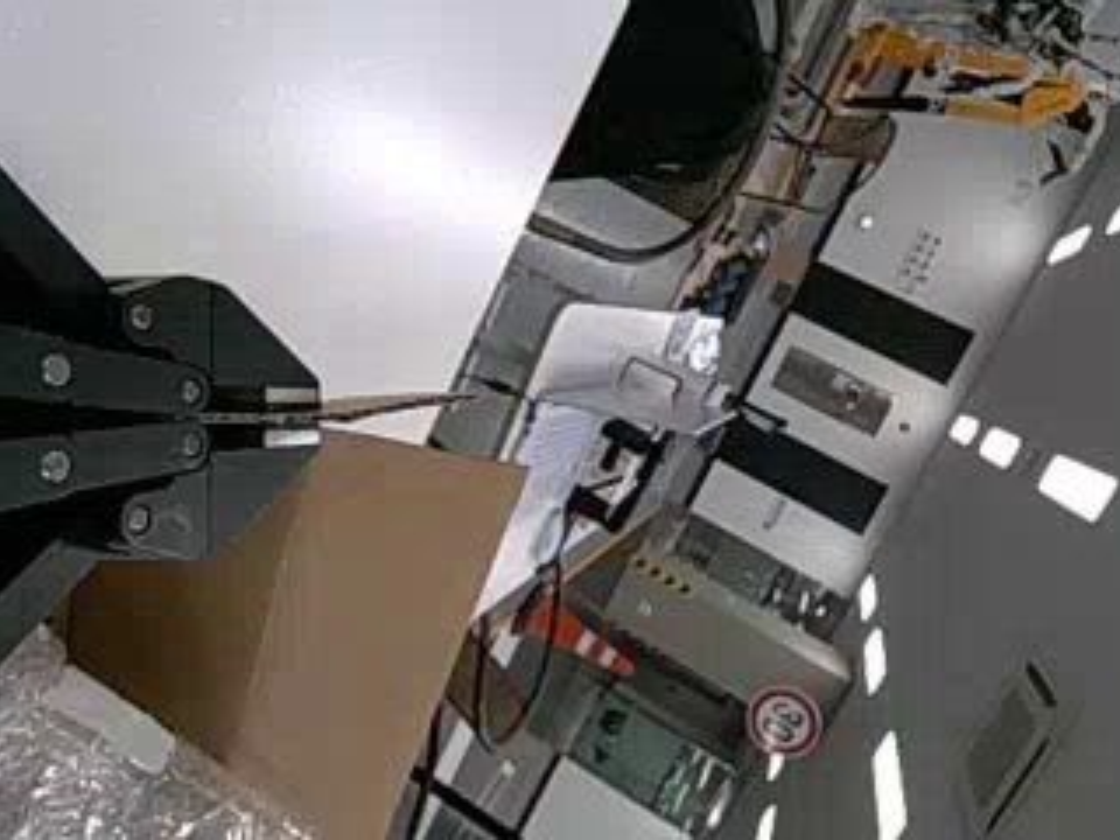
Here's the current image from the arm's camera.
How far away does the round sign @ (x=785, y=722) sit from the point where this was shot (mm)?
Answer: Roughly 4777 mm from the viewpoint.
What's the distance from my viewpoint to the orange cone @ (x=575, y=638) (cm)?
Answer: The orange cone @ (x=575, y=638) sits about 487.2 cm away.
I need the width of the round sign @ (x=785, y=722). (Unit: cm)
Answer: Probably around 43.5 cm.
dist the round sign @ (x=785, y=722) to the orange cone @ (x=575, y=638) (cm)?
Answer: Roughly 143.0 cm.
